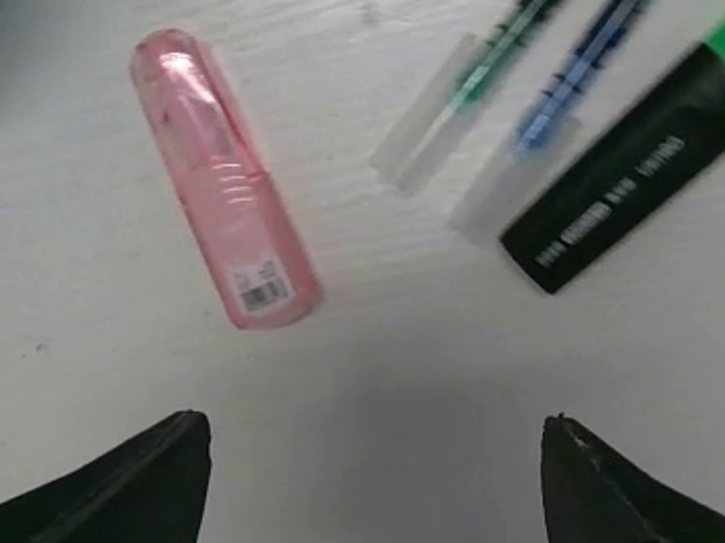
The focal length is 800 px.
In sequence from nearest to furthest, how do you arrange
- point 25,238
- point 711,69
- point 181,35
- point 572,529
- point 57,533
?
point 57,533
point 572,529
point 711,69
point 181,35
point 25,238

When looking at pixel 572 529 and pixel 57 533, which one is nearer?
pixel 57 533

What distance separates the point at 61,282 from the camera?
24.8 centimetres

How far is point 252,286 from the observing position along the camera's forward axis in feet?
0.75

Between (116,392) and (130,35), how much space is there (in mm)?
107

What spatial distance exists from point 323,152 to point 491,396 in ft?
0.29

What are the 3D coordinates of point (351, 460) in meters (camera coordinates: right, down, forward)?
(-0.003, 0.061, 0.252)

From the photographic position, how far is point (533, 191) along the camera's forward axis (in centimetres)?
22.6

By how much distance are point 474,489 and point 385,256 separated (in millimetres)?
81

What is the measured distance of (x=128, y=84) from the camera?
9.11 inches

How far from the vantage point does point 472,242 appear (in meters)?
0.23

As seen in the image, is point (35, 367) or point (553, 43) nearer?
point (553, 43)

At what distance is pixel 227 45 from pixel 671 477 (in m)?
0.18

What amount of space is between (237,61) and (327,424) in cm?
11.1

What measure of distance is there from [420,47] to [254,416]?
121 millimetres

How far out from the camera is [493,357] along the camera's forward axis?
0.24 metres

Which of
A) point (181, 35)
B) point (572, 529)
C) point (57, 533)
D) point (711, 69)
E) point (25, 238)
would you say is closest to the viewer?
point (57, 533)

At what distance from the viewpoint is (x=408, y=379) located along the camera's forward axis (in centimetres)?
24.3

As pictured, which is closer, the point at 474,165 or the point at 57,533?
the point at 57,533

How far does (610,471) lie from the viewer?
0.11 metres

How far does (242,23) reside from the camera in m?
0.22

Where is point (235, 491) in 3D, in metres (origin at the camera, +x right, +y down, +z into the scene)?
(-0.042, 0.072, 0.259)

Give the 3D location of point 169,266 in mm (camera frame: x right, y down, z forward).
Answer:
(-58, -1, 243)
